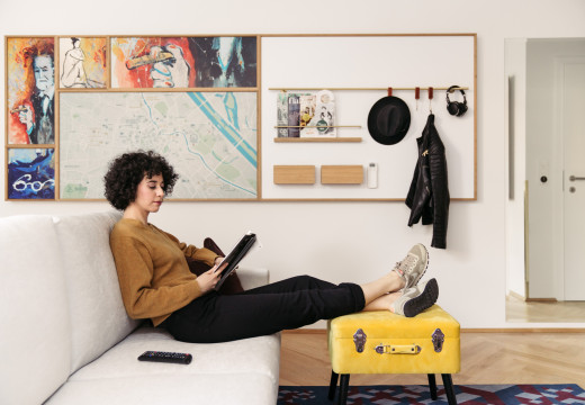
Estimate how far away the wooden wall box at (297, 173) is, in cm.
316.6
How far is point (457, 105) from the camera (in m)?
3.16
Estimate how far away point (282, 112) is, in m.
3.21
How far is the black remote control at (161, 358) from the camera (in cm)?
155.5
